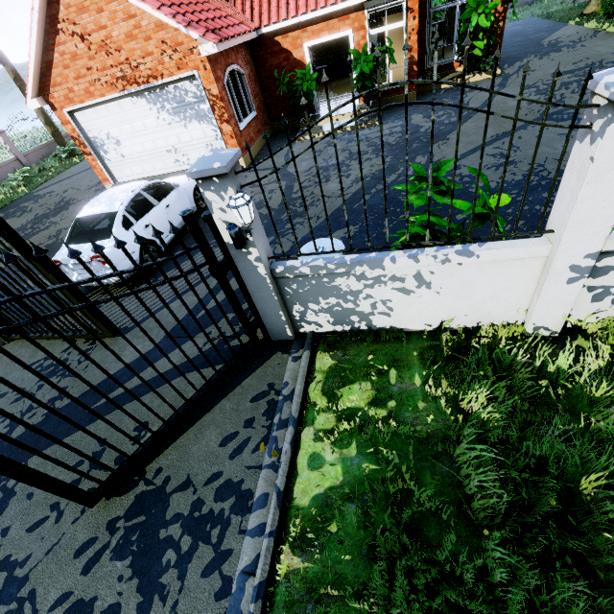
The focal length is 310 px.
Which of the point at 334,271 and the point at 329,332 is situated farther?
the point at 329,332

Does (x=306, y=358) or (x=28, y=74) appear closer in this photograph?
(x=306, y=358)

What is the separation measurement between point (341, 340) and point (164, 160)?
10.4m

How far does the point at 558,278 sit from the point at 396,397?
207cm

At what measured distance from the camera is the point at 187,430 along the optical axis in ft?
12.7

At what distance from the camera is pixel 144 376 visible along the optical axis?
469 centimetres

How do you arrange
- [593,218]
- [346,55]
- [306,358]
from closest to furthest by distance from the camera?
[593,218] < [306,358] < [346,55]

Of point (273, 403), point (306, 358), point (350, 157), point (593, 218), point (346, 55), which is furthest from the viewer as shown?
point (346, 55)

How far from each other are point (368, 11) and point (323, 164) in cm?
582

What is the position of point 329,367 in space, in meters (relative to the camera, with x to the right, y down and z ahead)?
(0.30, 0.81, 4.09)

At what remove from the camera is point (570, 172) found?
2629 mm

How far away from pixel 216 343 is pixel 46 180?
65.0 feet

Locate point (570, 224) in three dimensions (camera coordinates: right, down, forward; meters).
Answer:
(2.31, -0.73, 2.69)

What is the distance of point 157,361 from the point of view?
4.86 metres

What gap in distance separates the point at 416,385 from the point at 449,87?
1337 centimetres

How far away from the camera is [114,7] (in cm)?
811

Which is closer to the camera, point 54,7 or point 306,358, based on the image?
point 306,358

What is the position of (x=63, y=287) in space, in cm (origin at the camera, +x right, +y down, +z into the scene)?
(-200, -16, 253)

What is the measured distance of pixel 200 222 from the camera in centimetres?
830

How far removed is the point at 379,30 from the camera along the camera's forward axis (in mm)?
10484

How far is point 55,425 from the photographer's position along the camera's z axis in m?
4.39

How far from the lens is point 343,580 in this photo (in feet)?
8.38

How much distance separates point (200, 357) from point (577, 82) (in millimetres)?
13146
